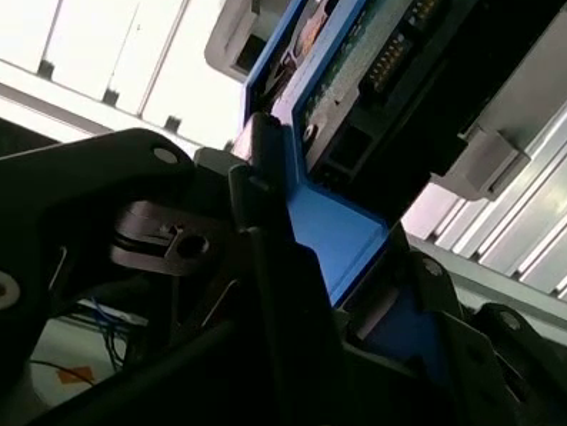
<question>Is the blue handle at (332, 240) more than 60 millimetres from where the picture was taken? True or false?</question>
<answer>true</answer>
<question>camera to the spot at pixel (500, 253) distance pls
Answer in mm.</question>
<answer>around 416 millimetres</answer>
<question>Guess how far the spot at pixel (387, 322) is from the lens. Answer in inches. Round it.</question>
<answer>around 5 inches</answer>
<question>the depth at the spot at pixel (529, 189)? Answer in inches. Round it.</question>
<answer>around 15 inches</answer>
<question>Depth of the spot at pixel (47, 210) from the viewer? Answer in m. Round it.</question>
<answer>around 0.08 metres</answer>
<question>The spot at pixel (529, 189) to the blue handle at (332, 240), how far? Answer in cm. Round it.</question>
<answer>around 30 centimetres</answer>
